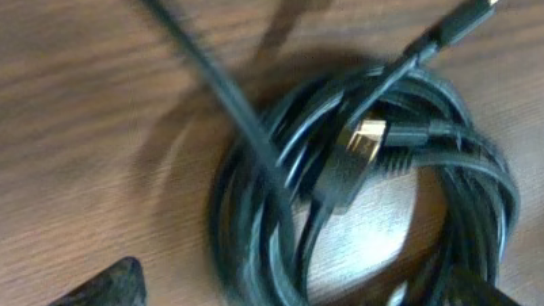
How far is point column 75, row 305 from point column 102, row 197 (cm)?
8.1 cm

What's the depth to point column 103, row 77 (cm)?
14.7 cm

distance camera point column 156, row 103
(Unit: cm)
15.3 cm

